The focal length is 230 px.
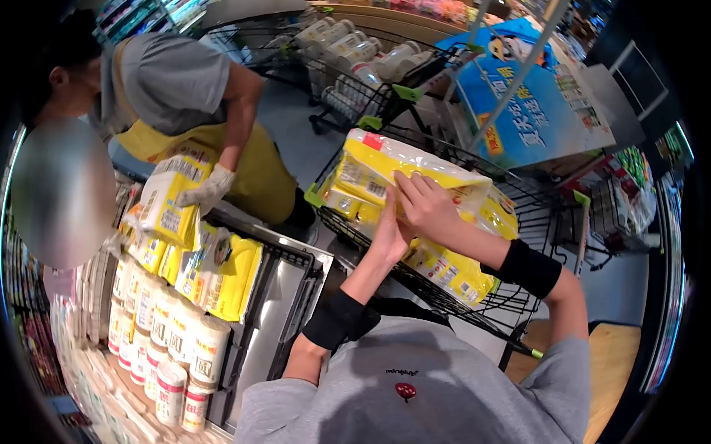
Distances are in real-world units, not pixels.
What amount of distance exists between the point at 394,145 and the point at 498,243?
22.3cm

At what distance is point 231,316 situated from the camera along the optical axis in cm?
55.0

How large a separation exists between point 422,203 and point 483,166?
3.654 feet

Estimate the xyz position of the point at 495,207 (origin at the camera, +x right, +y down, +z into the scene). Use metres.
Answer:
(0.512, -0.054, 0.729)

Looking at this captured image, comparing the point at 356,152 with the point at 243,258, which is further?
the point at 243,258

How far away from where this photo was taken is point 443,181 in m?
0.343

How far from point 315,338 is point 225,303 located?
376mm

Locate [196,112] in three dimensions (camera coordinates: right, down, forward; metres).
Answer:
(-0.339, -0.237, 0.369)

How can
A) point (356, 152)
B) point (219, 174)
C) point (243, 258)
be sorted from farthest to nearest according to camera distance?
1. point (243, 258)
2. point (219, 174)
3. point (356, 152)

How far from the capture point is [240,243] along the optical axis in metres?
0.586

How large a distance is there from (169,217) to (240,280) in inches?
11.94

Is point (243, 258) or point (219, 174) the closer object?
point (219, 174)

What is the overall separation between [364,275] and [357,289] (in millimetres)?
24

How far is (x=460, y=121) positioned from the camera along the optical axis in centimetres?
116.4

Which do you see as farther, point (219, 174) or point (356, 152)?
point (219, 174)

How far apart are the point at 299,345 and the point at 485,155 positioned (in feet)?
3.623

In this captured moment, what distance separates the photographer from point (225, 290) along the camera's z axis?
1.843ft

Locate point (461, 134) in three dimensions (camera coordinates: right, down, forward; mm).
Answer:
(616, -502, 1171)

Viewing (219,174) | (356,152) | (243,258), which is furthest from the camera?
(243,258)

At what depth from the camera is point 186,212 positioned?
0.370 meters

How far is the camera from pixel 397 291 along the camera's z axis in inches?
53.80

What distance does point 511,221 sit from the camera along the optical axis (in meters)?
0.724

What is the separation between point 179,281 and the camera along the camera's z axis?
1.796 ft
